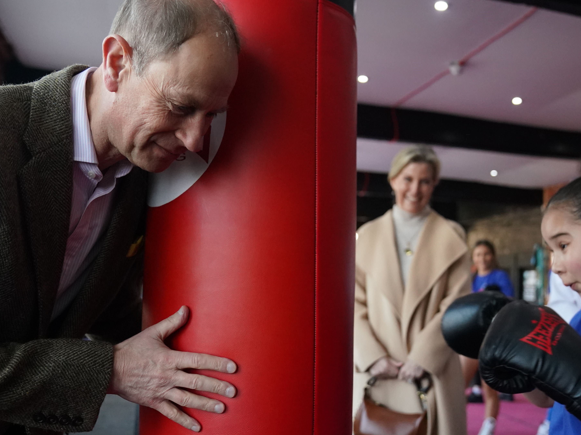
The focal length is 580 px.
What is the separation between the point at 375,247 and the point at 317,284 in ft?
5.10

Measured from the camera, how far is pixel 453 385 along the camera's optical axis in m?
2.27

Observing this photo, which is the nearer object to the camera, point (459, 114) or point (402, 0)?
point (402, 0)

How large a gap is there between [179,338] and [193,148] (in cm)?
33

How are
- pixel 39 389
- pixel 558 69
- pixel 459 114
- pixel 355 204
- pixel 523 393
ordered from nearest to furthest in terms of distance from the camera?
1. pixel 39 389
2. pixel 355 204
3. pixel 523 393
4. pixel 558 69
5. pixel 459 114

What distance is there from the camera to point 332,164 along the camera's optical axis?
42.5 inches

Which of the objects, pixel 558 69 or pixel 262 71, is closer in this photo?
pixel 262 71

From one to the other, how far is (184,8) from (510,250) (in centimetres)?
1419

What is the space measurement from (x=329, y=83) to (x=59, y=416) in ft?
2.44

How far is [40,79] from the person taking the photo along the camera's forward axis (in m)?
1.04

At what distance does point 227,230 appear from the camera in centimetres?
101

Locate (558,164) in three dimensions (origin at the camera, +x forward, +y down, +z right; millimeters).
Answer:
(10077, -928, 4690)

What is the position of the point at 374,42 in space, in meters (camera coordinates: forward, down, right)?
(5.37, -1.60, 0.78)

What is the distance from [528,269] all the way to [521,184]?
90.1 inches

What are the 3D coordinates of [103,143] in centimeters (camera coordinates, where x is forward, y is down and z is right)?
(108, -13, -34)

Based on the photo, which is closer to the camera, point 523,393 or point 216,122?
point 216,122

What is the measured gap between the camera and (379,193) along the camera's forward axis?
11317mm

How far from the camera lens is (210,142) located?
1.05 m

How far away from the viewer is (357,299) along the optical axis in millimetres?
2478

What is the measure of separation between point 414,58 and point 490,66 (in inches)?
31.7

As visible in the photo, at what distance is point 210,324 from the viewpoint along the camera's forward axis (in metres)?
1.00

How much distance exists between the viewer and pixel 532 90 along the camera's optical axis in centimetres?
645

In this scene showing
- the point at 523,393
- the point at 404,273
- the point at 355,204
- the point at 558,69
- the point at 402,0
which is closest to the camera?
the point at 355,204
